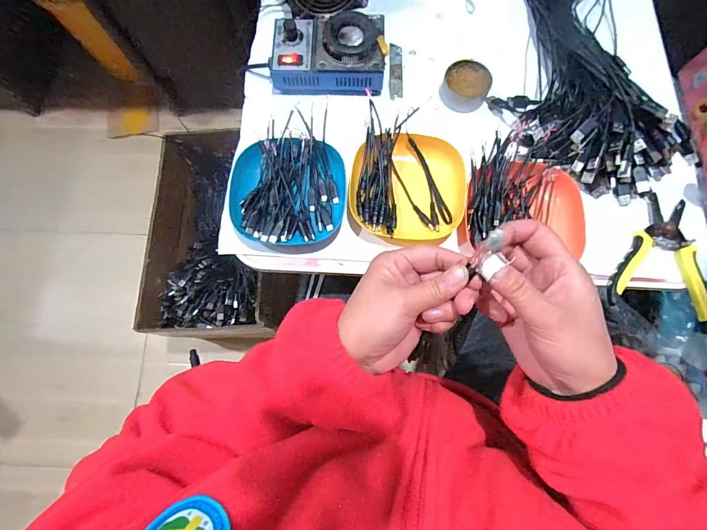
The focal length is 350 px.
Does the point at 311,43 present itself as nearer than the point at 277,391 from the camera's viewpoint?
No

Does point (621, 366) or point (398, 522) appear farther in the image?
point (621, 366)

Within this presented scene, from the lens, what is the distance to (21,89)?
1.010 m

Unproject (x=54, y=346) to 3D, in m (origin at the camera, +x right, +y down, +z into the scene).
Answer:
(-0.810, 0.221, 0.953)

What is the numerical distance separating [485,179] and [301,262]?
0.801 feet

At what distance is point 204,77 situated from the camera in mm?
1052

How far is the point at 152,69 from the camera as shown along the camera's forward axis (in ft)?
3.165

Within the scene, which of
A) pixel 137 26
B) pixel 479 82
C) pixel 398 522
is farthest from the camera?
pixel 137 26

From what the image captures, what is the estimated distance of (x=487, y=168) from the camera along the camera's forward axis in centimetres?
42.4

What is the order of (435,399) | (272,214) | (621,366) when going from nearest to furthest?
(621,366), (435,399), (272,214)

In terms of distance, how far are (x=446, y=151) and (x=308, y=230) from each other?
0.645ft

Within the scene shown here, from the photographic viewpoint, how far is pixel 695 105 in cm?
76.3

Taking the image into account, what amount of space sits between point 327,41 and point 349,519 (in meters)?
0.502

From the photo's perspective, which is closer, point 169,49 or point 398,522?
point 398,522

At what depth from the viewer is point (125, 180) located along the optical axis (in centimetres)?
108.4

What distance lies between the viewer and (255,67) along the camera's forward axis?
0.493 metres

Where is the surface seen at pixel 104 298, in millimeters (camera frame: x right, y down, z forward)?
(-718, 96, 1012)

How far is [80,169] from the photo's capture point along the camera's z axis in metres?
0.993

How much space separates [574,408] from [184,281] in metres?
0.694

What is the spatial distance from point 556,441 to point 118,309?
113.8cm

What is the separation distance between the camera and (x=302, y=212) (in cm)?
43.3

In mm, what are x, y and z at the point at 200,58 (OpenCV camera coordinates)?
(-444, -598, 1017)

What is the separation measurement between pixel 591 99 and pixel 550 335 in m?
0.355
